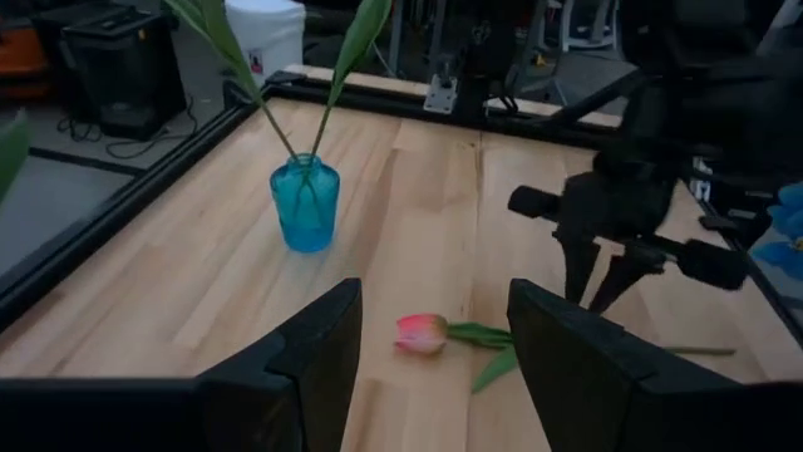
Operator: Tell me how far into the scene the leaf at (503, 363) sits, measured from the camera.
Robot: The leaf at (503, 363) sits about 35.9 centimeters away.
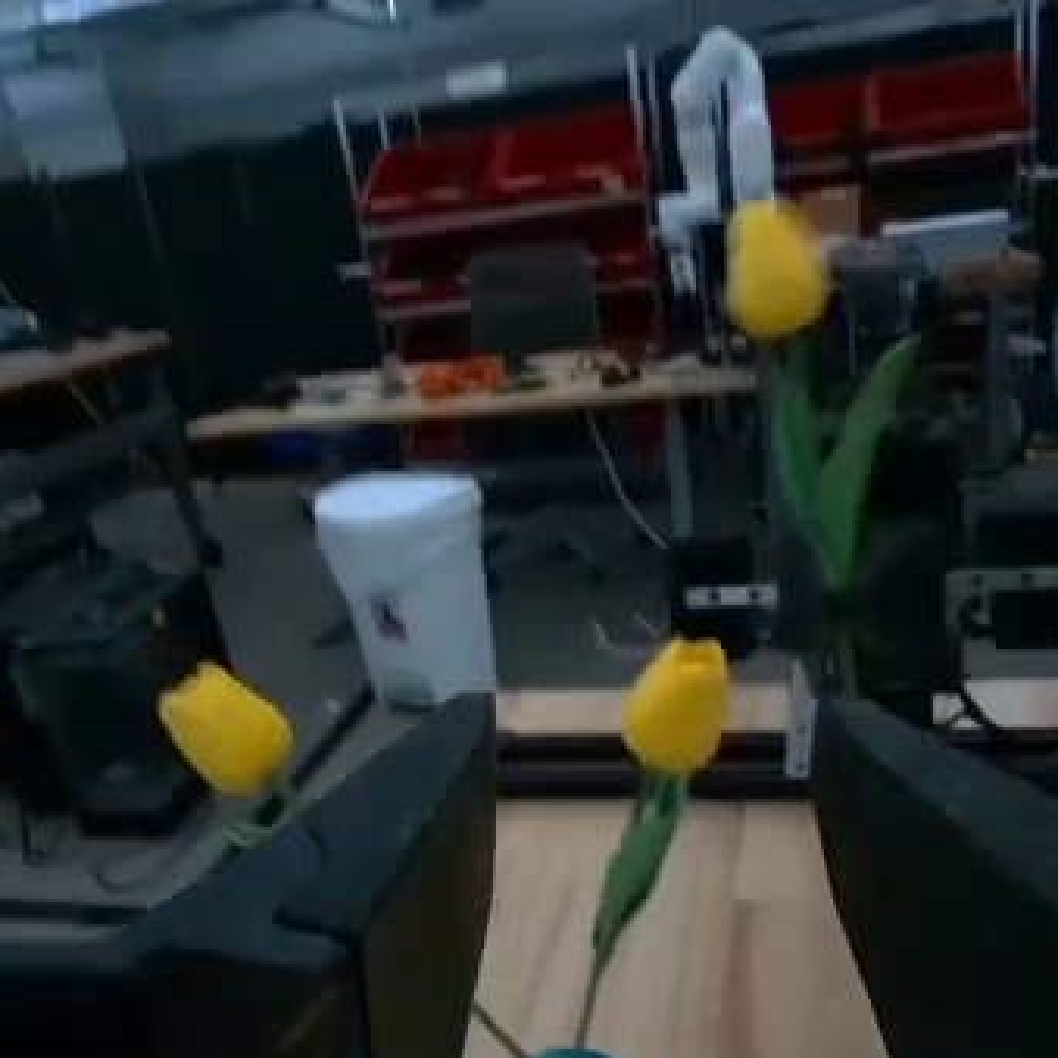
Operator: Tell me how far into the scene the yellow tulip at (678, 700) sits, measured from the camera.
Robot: The yellow tulip at (678, 700) sits about 32.2 centimeters away.
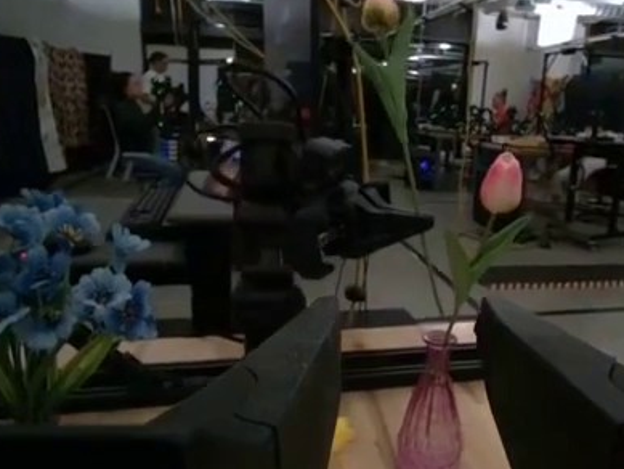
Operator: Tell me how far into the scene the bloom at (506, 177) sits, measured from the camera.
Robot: The bloom at (506, 177) sits about 41.3 centimeters away.
